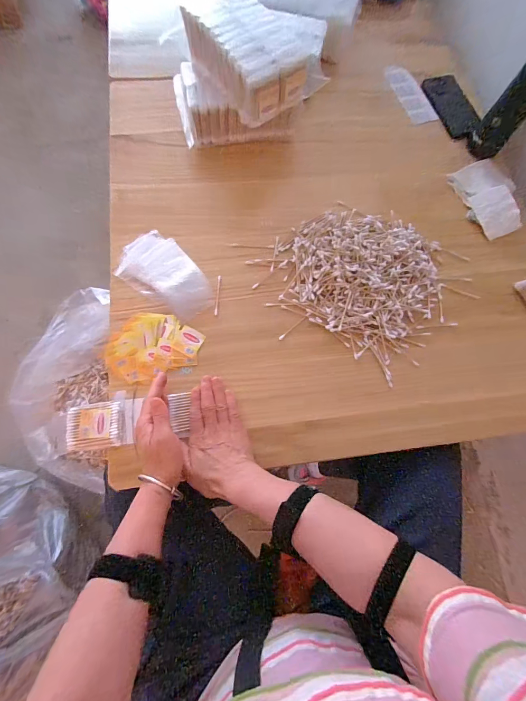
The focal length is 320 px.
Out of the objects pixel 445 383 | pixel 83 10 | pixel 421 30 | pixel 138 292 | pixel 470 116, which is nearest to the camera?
pixel 445 383

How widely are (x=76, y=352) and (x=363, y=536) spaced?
31.11 inches

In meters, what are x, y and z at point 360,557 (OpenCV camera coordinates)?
(0.093, 0.197, 0.305)

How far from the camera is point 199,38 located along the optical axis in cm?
49.3

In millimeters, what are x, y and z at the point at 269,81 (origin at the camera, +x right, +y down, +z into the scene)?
(9, -395, 471)

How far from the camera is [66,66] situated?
1425 millimetres

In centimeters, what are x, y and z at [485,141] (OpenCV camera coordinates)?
(40.2, -37.7, 57.9)

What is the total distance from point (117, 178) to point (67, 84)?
4.672ft

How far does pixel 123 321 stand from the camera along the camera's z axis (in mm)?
481

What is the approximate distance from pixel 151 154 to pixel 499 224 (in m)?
0.62

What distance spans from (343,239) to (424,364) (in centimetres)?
22.7

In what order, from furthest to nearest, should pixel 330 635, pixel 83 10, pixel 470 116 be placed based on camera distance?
pixel 83 10 > pixel 470 116 > pixel 330 635

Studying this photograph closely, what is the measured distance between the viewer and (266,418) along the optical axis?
1.513 feet

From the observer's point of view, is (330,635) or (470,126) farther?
(470,126)

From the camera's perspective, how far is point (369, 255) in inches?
19.93

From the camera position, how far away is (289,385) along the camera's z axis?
1.581ft

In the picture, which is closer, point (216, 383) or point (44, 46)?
point (216, 383)

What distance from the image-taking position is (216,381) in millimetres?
465

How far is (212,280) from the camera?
20.02 inches

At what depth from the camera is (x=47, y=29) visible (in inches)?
53.28

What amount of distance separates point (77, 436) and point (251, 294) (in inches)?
12.59

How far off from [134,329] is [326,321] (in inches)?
11.45

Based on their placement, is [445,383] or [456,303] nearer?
[445,383]
